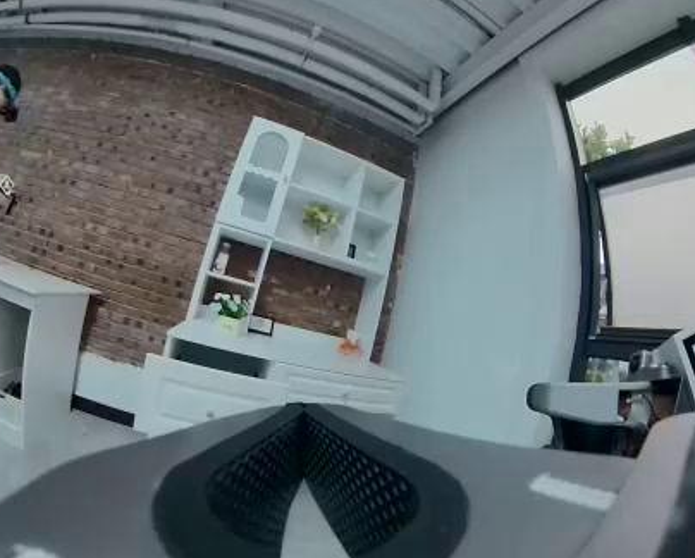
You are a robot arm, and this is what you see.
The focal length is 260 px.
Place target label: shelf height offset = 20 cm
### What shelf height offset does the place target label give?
20 cm

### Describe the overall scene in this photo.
A tilted wide-angle view shows a room with a brick wall, a pale plain wall and a dark-framed window. A white cabinet with open shelves holds plants and small items, and one of its drawers is pulled open. Dark gripper parts fill the bottom of the view.

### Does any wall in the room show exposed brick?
Yes, one does.

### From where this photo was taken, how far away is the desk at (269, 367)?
~3.0ft

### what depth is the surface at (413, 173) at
~7.1ft

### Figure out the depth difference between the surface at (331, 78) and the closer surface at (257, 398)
~3.0ft

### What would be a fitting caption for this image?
A robot gripper's tilted view of a white shelving cabinet in a bright room.

